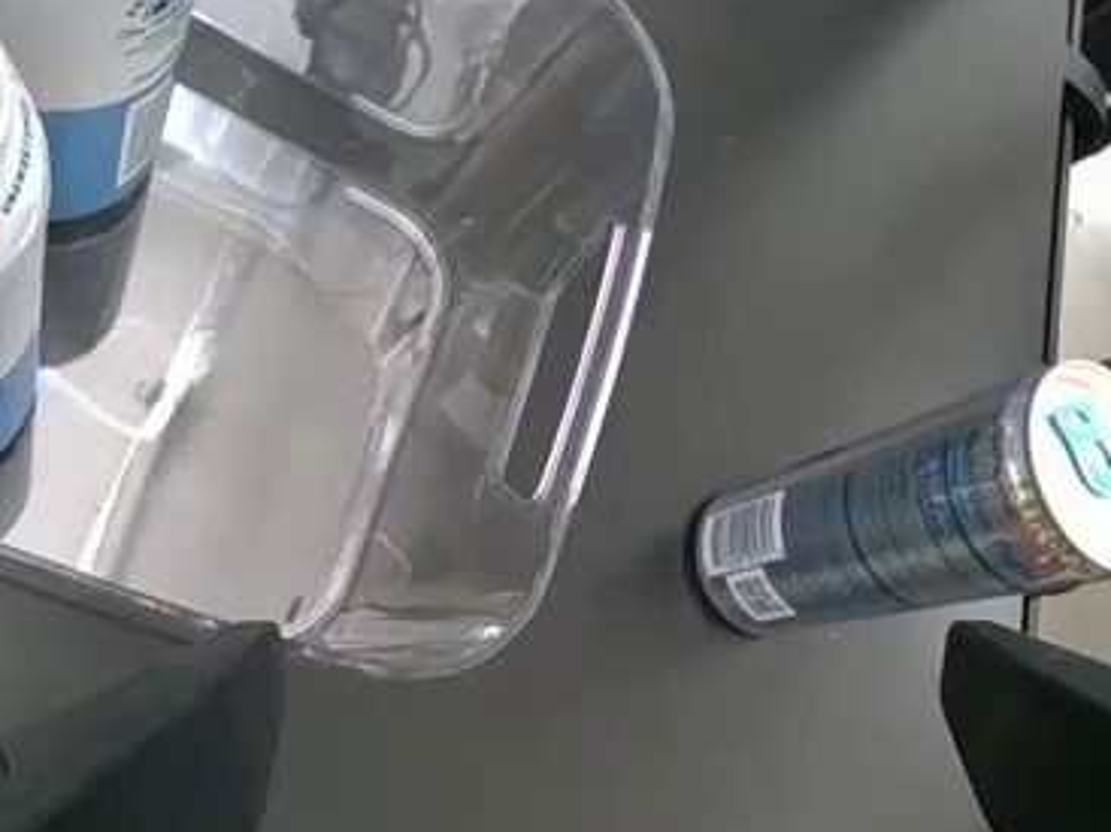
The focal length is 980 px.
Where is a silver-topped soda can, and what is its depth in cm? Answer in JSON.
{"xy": [1006, 500], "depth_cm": 22.6}
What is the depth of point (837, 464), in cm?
28.3
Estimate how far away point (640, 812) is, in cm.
30.6
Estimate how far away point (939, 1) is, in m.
0.477
